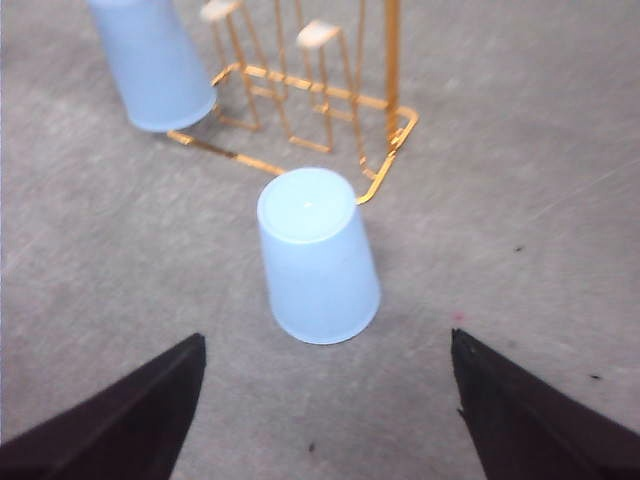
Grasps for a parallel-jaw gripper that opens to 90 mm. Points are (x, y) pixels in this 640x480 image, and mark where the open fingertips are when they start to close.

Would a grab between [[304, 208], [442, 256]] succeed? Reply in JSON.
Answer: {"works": false, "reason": "finger_hits_object"}

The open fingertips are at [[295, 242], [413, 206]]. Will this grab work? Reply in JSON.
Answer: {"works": false, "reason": "finger_hits_object"}

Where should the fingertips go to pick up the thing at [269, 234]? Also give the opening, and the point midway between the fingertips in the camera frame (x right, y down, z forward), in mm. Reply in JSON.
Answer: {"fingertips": [[245, 258], [379, 230]], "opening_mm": 81, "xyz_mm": [-10, 4, 267]}

